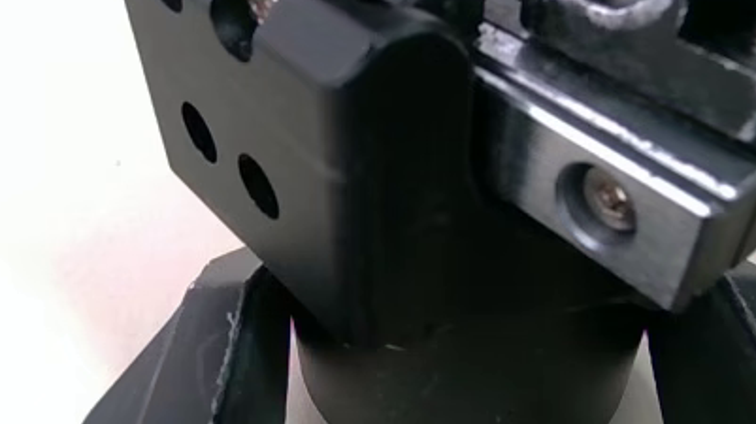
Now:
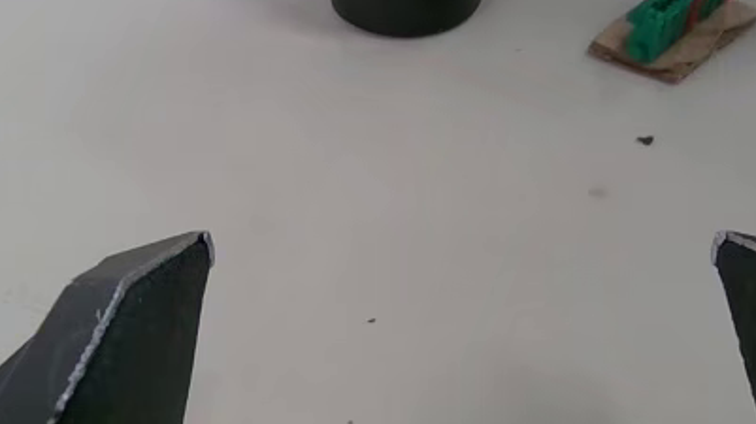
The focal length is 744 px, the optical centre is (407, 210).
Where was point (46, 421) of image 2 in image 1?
on the gripper
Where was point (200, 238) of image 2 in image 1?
on the gripper
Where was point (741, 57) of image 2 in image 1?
out of view
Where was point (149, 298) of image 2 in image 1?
on the gripper
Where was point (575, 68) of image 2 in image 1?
out of view
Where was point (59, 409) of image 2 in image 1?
on the gripper
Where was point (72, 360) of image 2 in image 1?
on the gripper
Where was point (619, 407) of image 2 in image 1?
out of view
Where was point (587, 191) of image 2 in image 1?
out of view
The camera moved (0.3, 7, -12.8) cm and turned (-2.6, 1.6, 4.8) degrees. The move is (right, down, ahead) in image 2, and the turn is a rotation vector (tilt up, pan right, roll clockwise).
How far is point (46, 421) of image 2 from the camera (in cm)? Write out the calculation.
Same point in image 1: it moves with the camera, so can't triangulate
Depth ~ 6.1 cm
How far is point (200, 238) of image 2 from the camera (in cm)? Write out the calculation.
Same point in image 1: it moves with the camera, so can't triangulate
Depth ~ 10.1 cm
